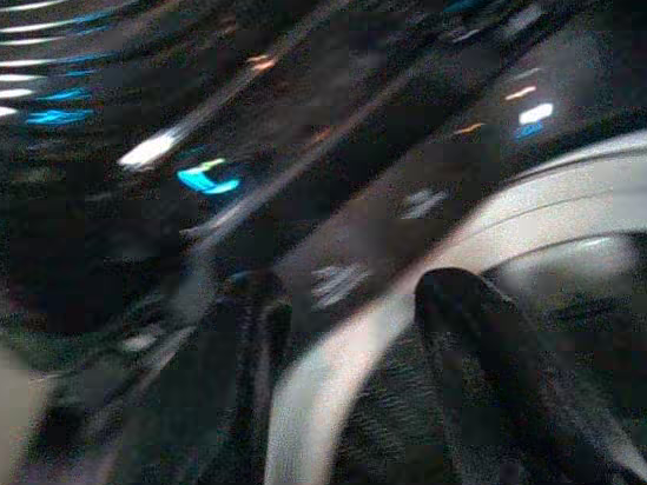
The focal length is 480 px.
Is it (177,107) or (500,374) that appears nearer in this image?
(500,374)

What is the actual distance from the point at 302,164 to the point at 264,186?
3.0 centimetres

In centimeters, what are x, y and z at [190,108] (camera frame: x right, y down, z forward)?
(-8.8, -8.9, 31.4)

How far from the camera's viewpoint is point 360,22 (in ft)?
0.996

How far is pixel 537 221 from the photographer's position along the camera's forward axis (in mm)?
391

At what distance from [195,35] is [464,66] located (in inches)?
7.09

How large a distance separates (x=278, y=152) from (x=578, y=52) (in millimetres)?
212

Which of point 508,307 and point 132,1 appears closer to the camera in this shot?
point 508,307

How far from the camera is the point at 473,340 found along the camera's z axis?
7.6 cm

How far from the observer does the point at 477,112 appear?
1.103ft

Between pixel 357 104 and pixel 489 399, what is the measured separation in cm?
27.7

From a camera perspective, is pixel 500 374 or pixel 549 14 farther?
pixel 549 14

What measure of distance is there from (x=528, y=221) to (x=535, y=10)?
0.158 metres

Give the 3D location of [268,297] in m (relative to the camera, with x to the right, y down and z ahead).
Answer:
(-0.010, 0.010, 0.085)

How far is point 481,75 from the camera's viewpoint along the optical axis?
1.076 ft

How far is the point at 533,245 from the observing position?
40.4 cm

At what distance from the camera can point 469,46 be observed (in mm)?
319

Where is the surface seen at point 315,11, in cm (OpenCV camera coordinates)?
(-0.5, -14.6, 29.9)

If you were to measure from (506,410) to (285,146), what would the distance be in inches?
10.85

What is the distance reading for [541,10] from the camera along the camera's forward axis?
0.318 metres

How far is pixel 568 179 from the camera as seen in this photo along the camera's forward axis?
370 millimetres
